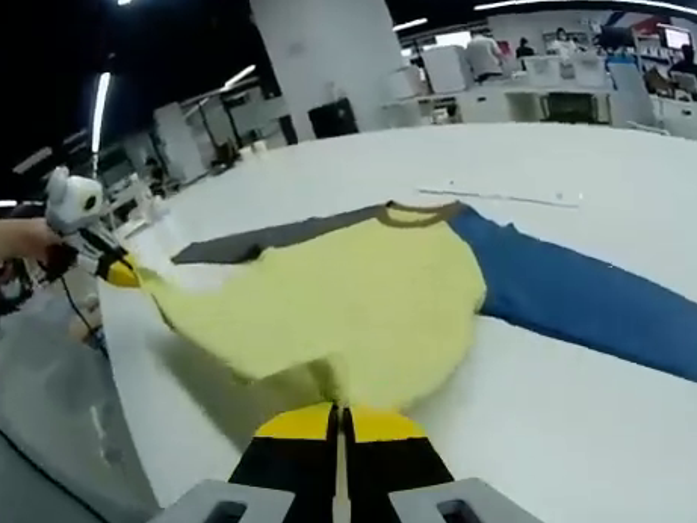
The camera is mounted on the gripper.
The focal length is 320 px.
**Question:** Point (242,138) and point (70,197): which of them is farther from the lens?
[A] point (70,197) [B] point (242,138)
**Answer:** [B] point (242,138)

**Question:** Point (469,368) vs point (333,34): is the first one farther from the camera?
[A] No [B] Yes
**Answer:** [A] No

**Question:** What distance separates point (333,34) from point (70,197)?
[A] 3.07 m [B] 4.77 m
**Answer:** [A] 3.07 m

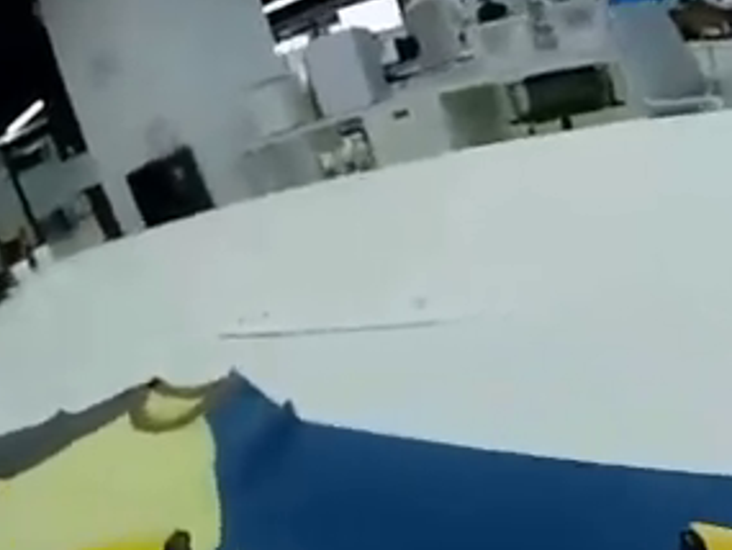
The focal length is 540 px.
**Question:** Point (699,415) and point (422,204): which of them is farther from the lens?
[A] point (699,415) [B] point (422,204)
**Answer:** [B] point (422,204)

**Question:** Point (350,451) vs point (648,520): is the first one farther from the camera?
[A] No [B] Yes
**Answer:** [B] Yes

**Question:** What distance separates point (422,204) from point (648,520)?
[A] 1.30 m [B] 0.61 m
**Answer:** [B] 0.61 m

